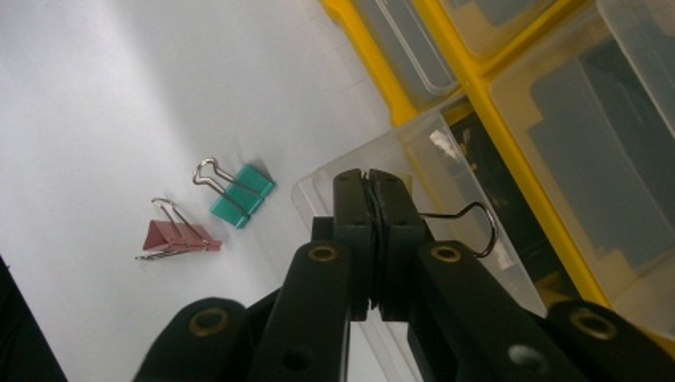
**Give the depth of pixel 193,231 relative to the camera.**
0.237 m

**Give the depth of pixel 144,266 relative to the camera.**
0.252 m

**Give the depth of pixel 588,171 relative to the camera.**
0.144 m

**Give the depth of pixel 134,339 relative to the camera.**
0.249 m

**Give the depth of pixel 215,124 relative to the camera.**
0.260 m

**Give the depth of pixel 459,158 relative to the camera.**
0.160 m

